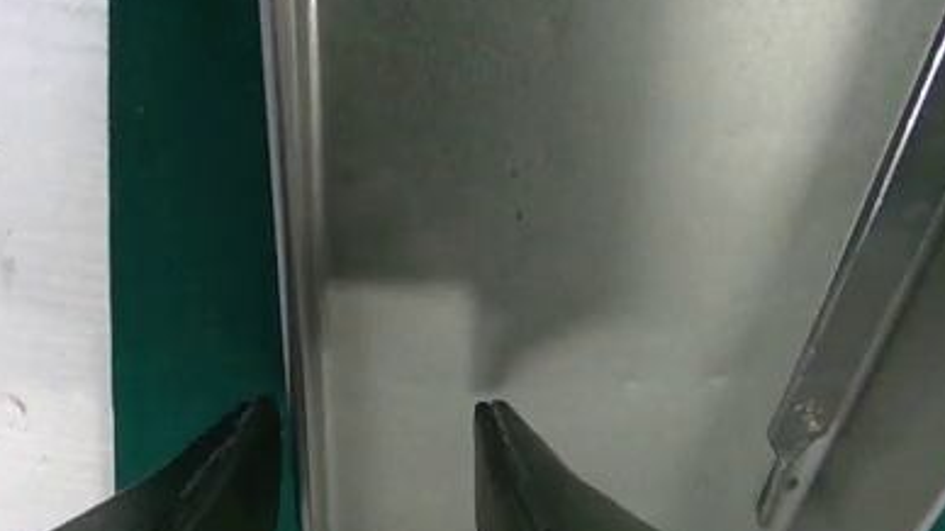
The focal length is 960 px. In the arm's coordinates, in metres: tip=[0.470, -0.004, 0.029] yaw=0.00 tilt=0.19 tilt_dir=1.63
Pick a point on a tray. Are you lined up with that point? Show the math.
Tray: pixel (612, 76)
Going straight down, the gripper lands at: (382, 373)
Gap right in the picture ≈ 0.030 m
Gap up in the picture ≈ 0.054 m
Picture right, in the arm's axes = (cos(yaw), sin(yaw)) = (cos(0.00), sin(0.00)) = (1.000, 0.000)
Picture up, in the arm's axes = (-sin(yaw), cos(yaw)) = (0.000, 1.000)
Move = gap right × picture right + gap up × picture up = 0.030 × (1.000, 0.000) + 0.054 × (0.000, 1.000) = (0.030, 0.054) m
Target = tip + move = (0.470, -0.004) + (0.030, 0.054) = (0.500, 0.050) m
Distance to move = √(0.030² + 0.054²) = 0.062 m
Lined up (within 0.02 m)? 0.062 ≥ 0.02, so no
